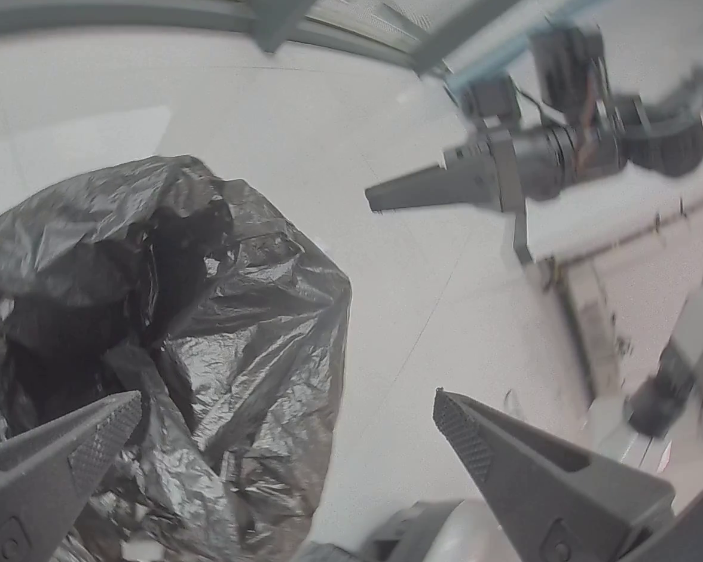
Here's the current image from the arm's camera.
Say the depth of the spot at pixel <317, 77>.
84.1 centimetres
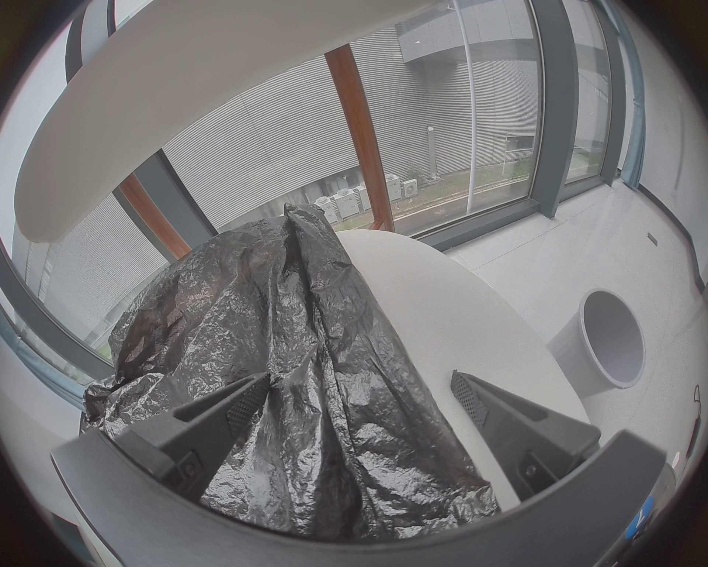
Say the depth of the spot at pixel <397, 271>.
15.0 centimetres
